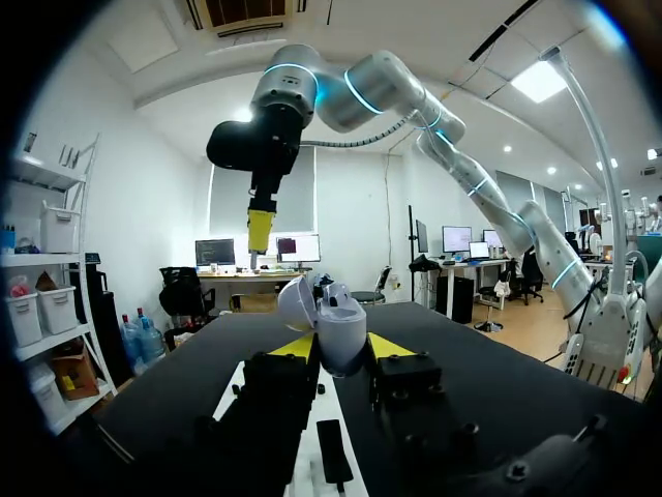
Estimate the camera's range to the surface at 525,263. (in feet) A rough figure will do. 7 ft.
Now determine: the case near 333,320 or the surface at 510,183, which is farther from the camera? The surface at 510,183 is deeper.
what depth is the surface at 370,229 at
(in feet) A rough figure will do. About 10 ft from the camera.
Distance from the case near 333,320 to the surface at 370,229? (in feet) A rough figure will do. Close to 10 ft.
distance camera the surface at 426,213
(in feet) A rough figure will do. The surface at 426,213 sits about 10 ft away.
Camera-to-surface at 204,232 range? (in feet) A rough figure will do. About 9 ft from the camera.
